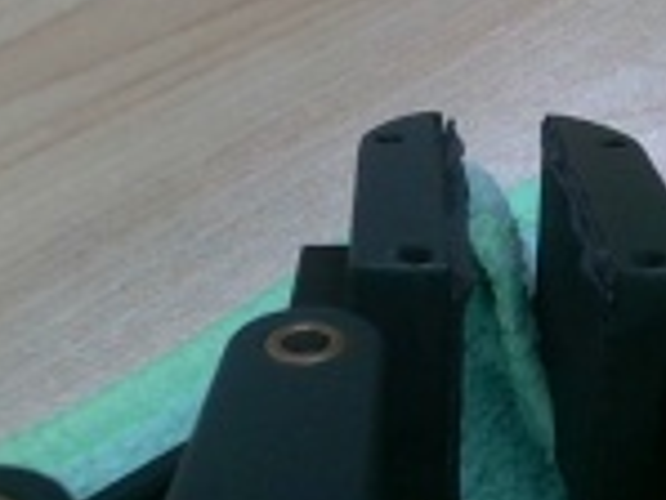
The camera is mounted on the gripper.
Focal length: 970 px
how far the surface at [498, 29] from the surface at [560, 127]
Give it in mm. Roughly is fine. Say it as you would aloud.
fifty-three millimetres
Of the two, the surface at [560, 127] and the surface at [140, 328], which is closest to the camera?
the surface at [560, 127]
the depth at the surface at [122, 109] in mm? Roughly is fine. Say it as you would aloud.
one hundred forty-nine millimetres
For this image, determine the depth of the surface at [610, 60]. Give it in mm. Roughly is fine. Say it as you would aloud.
one hundred fifty-six millimetres
